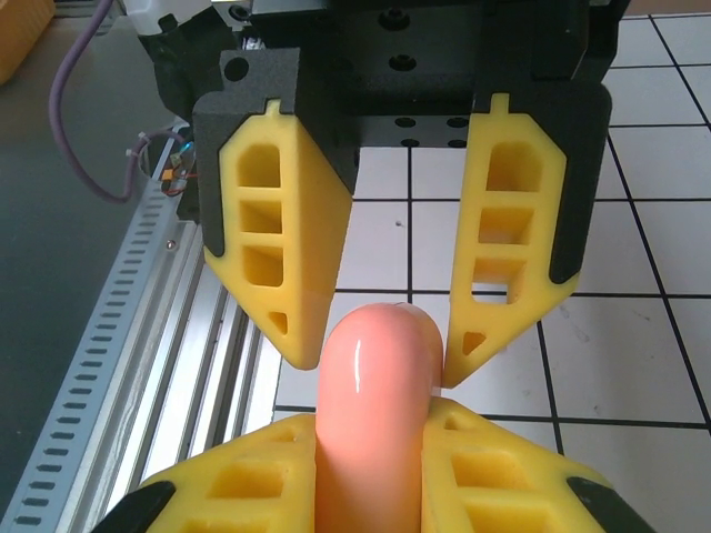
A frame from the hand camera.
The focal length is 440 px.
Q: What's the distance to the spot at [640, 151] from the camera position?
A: 42.8 cm
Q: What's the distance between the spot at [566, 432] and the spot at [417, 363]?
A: 27.2 cm
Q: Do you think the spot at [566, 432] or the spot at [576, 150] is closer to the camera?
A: the spot at [576, 150]
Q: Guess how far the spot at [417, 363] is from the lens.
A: 7.8 cm
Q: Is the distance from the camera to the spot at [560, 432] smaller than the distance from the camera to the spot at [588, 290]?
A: yes
